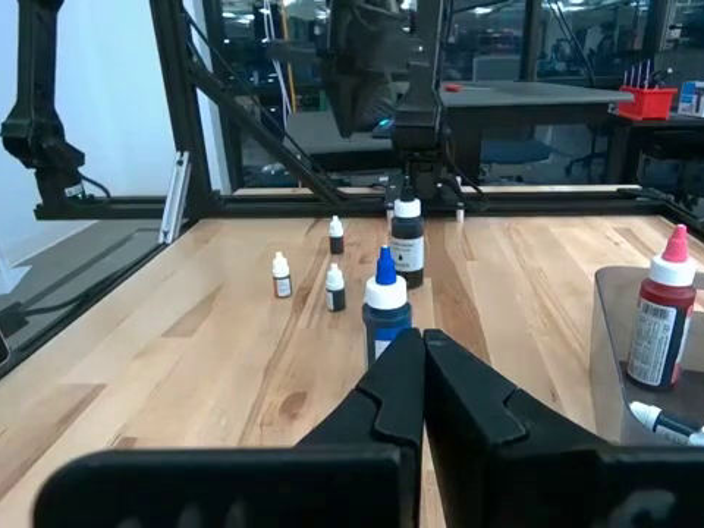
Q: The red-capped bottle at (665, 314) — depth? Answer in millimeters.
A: 317 mm.
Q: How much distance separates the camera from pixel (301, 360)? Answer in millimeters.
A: 410 mm.
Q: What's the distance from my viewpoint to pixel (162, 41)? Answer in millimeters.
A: 685 mm.
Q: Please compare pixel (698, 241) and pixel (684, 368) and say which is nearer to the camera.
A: Pixel (684, 368).
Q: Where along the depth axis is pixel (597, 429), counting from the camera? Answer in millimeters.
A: 313 mm.
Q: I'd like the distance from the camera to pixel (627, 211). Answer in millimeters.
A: 719 mm.
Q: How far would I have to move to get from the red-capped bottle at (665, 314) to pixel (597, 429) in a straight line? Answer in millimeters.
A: 92 mm.
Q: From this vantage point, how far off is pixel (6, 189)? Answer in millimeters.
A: 2796 mm.
